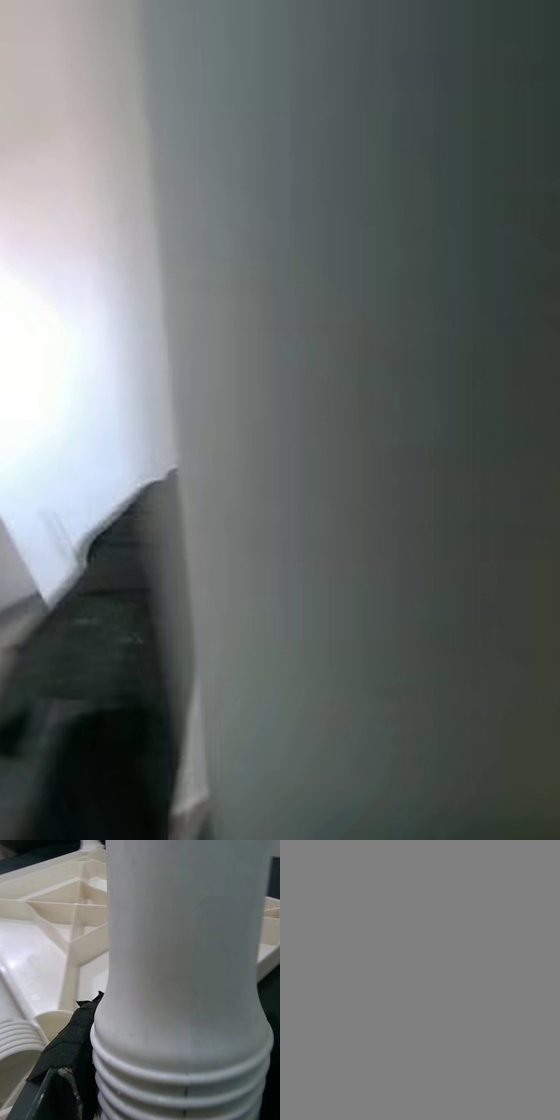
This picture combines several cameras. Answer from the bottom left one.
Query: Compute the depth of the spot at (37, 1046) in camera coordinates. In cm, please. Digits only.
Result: 17
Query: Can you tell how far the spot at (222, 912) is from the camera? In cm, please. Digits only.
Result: 5
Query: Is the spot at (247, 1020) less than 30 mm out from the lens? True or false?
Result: false
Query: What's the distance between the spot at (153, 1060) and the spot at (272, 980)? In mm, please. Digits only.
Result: 225
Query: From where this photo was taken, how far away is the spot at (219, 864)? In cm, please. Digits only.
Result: 5
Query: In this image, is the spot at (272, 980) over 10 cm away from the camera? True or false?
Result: true
